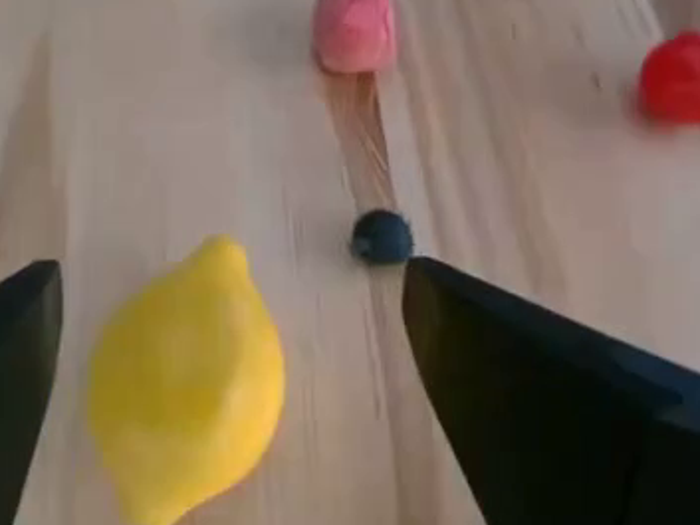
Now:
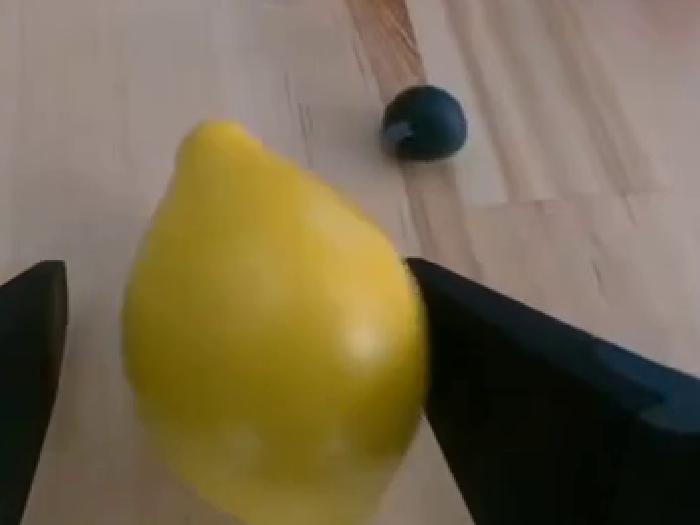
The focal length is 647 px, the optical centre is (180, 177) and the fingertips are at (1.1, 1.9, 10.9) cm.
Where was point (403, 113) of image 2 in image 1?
[366, 231]
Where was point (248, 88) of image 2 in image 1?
[256, 198]
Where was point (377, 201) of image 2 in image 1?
[345, 294]
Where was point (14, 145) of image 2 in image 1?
[85, 232]
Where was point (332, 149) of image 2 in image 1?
[314, 253]
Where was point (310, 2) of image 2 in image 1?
[308, 129]
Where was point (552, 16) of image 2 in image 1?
[502, 148]
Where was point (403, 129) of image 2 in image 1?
[364, 244]
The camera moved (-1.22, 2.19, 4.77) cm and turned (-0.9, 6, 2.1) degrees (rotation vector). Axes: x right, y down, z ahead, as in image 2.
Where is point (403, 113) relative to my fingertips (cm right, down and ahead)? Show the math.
In image 1: (366, 231)
Lens distortion: small
Without the rotation = (366, 231) rotated by (0.9, -6, -2.1) degrees = (296, 214)
Parallax in x = 296 − 403 = -107 px
Pixels from centre = 296 − 180 = 116 px
Depth = (focal length × move right − pixels from centre × move ahead) ÷ parallax = (647 × (-1.22) − 116 × 4.77) ÷ (-107) = (-789.34 − 553.32) ÷ (-107) = -1342.66 ÷ (-107) = 12.5 cm
Right of the camera = (x − centre x) × depth ÷ focal length = (403 − 180) × 12.5 ÷ 647 = 4.3 cm
Down from the camera = (y − centre y) × depth ÷ focal length = (113 − 177) × 12.5 ÷ 647 = -1.2 cm
Offset = (right, down, depth) − fingertips = (4.3, -1.2, 12.5) − (1.1, 1.9, 10.9) = (3.2, -3.1, 1.6) cm
Is that point where the fingertips would close? no
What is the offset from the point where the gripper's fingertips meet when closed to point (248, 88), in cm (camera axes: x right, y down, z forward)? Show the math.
In image 1: (256, 198)
Lens distortion: small
Without the rotation = (256, 198) rotated by (0.9, -6, -2.1) degrees = (188, 186)
Parallax in y = 186 − 88 = 98 px
Pixels from centre = 186 − 177 = 9 px
Depth = (focal length × move down − pixels from centre × move ahead) ÷ parallax = (647 × 2.19 − 9 × 4.77) ÷ 98 = (1416.93 − 42.93) ÷ 98 = 1374 ÷ 98 = 14.0 cm
Right of the camera = (x − centre x) × depth ÷ focal length = (248 − 180) × 14.0 ÷ 647 = 1.5 cm
Down from the camera = (y − centre y) × depth ÷ focal length = (88 − 177) × 14.0 ÷ 647 = -1.9 cm
Offset = (right, down, depth) − fingertips = (1.5, -1.9, 14.0) − (1.1, 1.9, 10.9) = (0.4, -3.8, 3.1) cm
Is that point where the fingertips would close? no
